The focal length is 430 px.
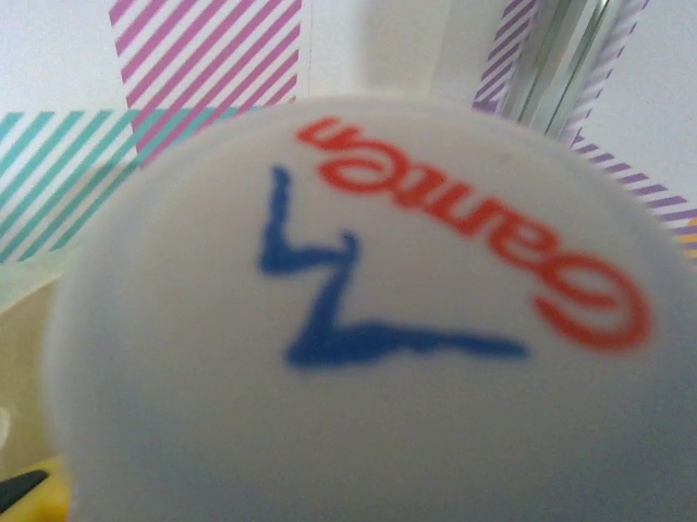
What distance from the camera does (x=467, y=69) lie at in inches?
10.68

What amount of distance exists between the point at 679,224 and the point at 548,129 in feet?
0.333

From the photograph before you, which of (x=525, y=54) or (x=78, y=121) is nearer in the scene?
(x=78, y=121)

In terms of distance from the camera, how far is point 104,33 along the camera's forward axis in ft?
0.618

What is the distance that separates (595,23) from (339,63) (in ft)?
0.518

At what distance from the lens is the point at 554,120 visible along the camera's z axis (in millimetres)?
290

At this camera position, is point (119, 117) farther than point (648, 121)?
No

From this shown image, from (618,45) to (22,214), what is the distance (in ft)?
1.168

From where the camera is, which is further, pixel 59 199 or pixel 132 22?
pixel 59 199

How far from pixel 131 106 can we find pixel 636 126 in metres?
0.285

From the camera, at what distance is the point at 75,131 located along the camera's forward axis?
0.210 metres

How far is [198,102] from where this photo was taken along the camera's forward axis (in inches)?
8.79

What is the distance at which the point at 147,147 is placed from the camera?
0.750 ft

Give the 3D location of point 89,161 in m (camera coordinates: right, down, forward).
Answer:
(-0.133, -0.053, 0.222)

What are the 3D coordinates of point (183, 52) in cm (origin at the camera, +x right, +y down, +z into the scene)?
(-7.7, -10.2, 20.5)

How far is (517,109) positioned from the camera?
29.3 cm

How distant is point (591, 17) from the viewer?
251 millimetres
